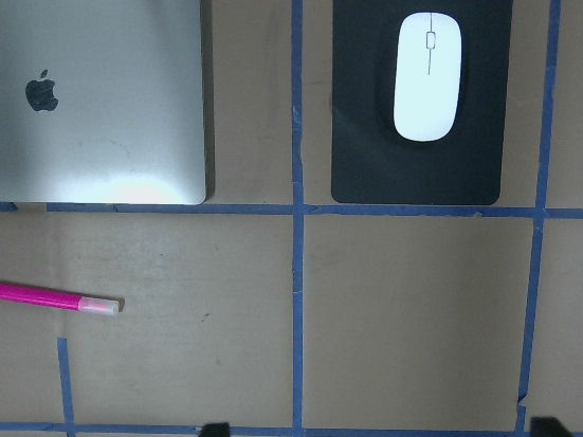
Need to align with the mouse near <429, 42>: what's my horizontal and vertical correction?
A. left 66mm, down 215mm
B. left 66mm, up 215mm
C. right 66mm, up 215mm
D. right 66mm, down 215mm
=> C.
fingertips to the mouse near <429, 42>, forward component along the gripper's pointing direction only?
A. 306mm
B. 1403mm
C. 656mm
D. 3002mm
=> A.
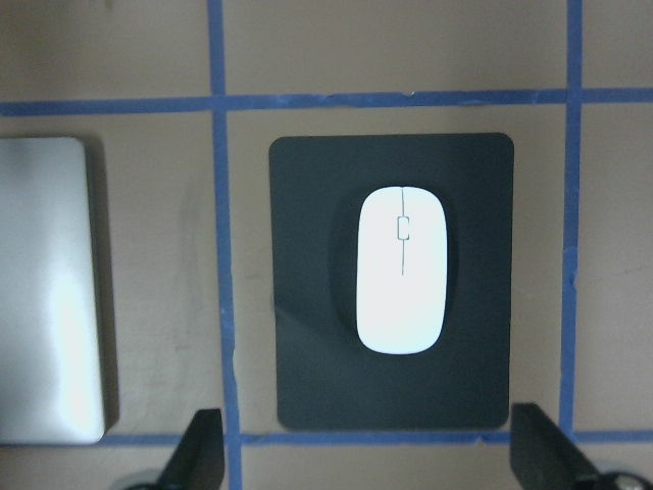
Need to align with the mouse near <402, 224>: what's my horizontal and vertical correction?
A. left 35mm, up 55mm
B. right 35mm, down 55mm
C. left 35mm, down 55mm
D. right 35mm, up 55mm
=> D.
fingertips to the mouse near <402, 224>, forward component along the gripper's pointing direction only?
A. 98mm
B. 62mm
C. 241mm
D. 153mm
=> D.
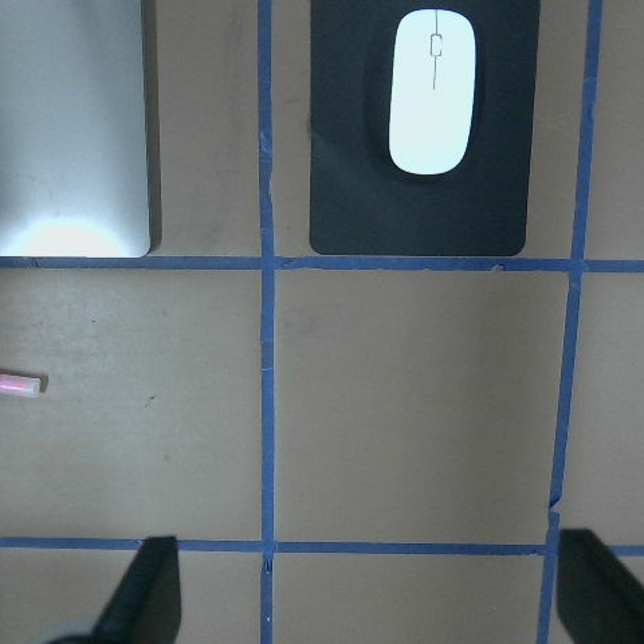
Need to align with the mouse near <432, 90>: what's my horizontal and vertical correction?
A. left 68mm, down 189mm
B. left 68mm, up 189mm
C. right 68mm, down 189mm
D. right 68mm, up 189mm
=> D.
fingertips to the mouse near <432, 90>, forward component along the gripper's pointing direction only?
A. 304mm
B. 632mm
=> A.
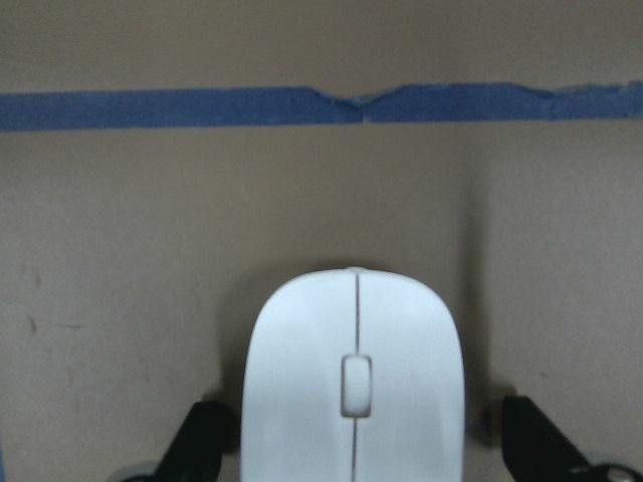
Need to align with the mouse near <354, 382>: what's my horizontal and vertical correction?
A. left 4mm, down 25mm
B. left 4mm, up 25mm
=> B.
